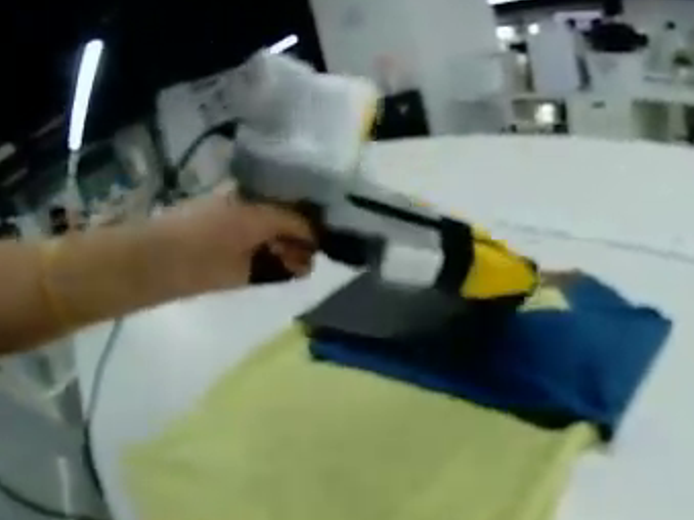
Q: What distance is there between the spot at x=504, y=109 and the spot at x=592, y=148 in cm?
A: 207.3 centimetres
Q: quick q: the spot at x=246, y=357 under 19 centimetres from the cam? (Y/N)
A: N
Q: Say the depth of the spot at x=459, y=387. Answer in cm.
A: 30.1 centimetres
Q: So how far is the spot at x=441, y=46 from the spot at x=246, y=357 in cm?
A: 285.5 centimetres
